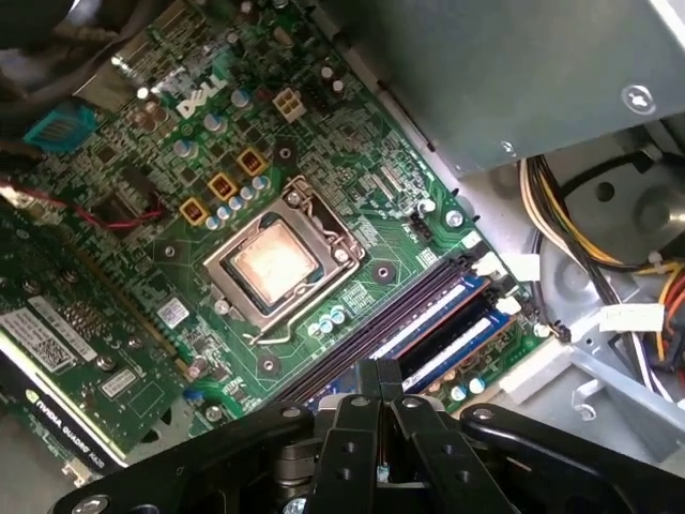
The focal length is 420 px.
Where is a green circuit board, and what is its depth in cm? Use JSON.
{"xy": [346, 145], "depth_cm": 20.3}
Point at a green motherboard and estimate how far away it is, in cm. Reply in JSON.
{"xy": [268, 208], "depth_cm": 20.3}
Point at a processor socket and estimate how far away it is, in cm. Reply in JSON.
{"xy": [295, 252], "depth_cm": 20.4}
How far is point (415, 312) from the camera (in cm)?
20.6
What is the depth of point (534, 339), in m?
0.21
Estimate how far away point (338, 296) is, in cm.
21.2
